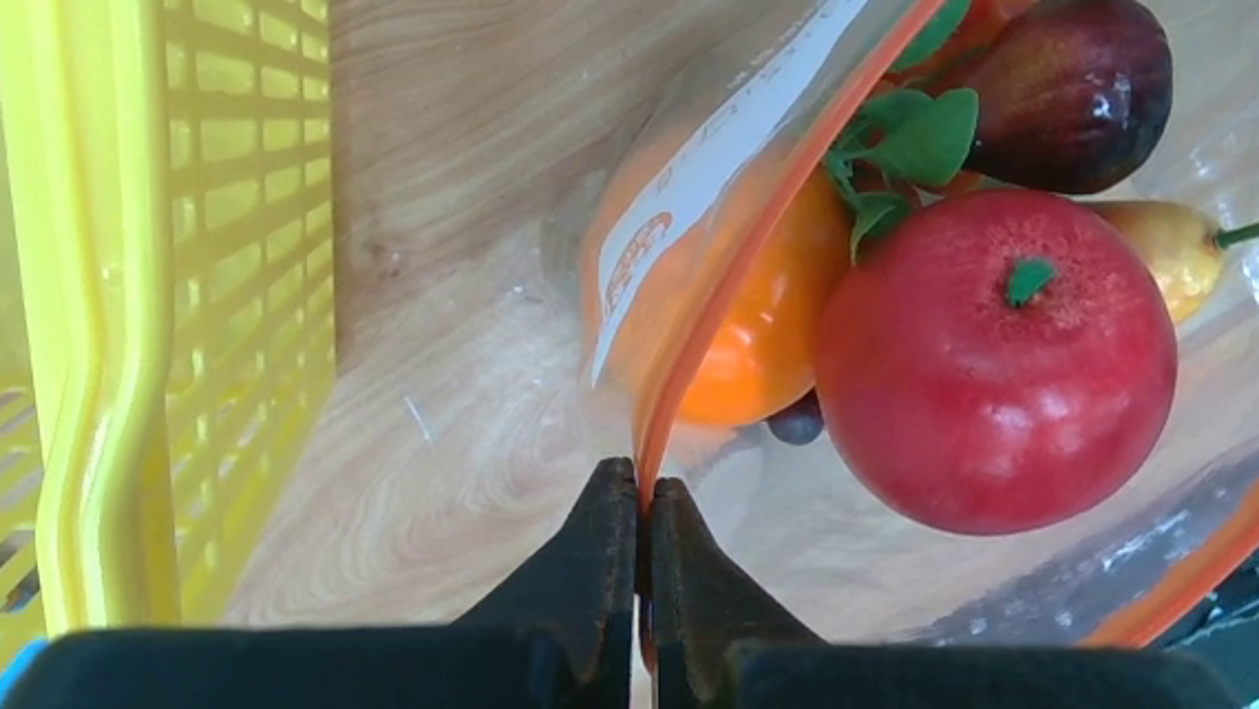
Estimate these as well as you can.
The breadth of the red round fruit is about 0.073 m.
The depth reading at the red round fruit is 0.170 m.
